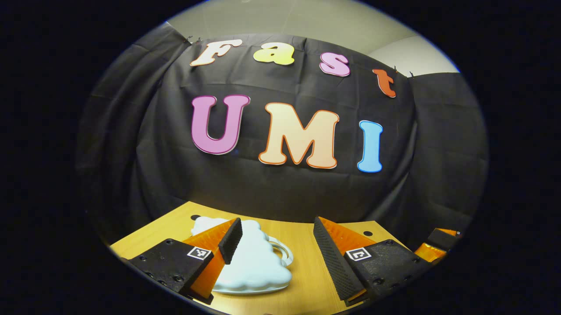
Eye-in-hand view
Depth reading at the spot at 353,143? Give it in centimetres.
59.6 cm
Depth reading at the spot at 278,157? Give it in centimetres.
59.0 cm
Depth reading at the spot at 258,104? Give it in centimetres.
56.5 cm
Depth reading at the spot at 260,161? Give it in centimetres.
59.2 cm
Depth reading at the spot at 384,157? Give it in centimetres.
60.3 cm
Depth reading at the spot at 313,59? Give it in centimetres.
54.5 cm
Compute the depth of the spot at 180,122 in camera coordinates. Give it in centimetres.
56.2 cm
Measure how far the spot at 313,59 and the spot at 278,157 are from each other. Give it in centimetres.
62.0 cm
